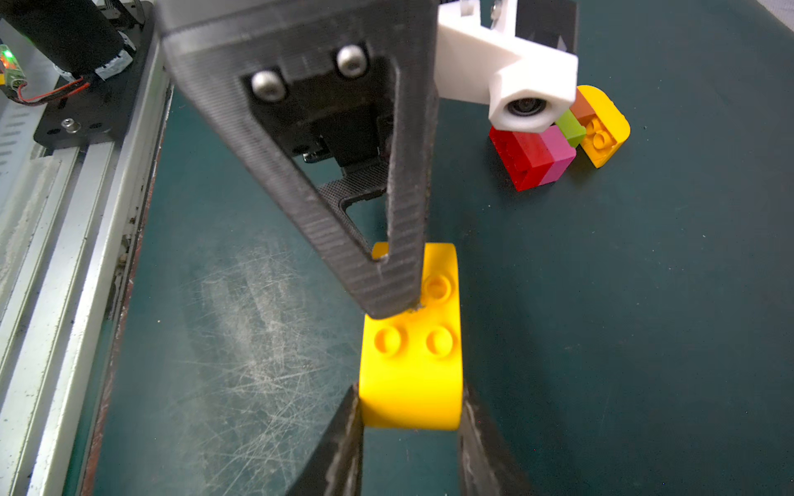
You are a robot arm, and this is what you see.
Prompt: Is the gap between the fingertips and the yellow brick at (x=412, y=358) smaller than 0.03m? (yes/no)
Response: yes

